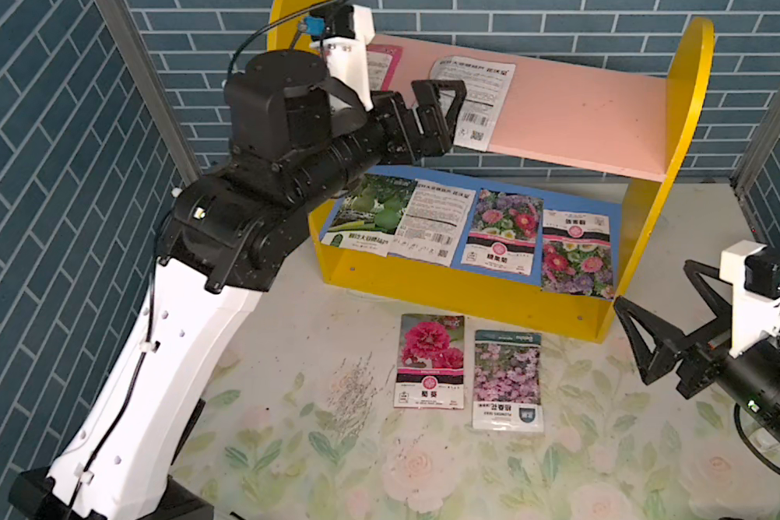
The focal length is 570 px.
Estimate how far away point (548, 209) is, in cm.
99.6
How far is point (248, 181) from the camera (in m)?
0.437
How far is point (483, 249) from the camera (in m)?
0.936
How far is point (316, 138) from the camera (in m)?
0.425
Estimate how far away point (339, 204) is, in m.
0.994
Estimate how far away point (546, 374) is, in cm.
95.2
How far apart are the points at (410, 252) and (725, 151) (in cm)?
74.2
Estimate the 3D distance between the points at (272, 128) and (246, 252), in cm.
8.7
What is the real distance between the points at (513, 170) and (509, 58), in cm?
45.7
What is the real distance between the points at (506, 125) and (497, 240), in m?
0.264
